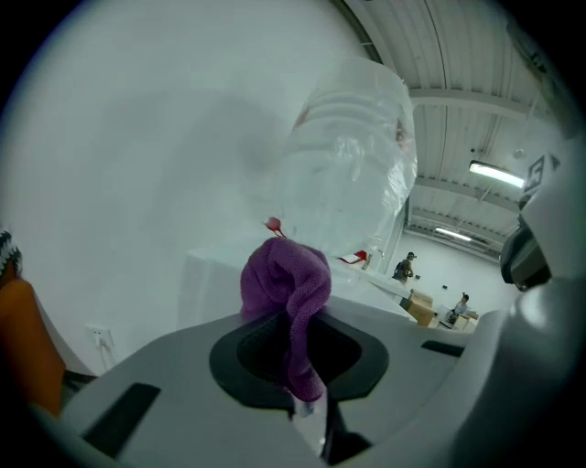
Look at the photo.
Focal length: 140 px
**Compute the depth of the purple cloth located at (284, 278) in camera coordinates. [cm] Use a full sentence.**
In this image, the depth of the purple cloth located at (284, 278) is roughly 9.8 centimeters.

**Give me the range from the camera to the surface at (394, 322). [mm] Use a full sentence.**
Looking through the camera, the surface at (394, 322) is about 122 millimeters away.

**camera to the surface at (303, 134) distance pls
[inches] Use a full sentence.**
Relative to the camera, the surface at (303, 134) sits at a depth of 7.7 inches.

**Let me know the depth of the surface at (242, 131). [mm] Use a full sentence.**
From the lens, the surface at (242, 131) is about 325 millimeters away.

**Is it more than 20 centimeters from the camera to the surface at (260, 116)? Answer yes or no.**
Yes

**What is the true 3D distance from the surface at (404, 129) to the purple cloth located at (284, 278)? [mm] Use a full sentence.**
Measured point to point, the surface at (404, 129) and the purple cloth located at (284, 278) are 287 millimeters apart.

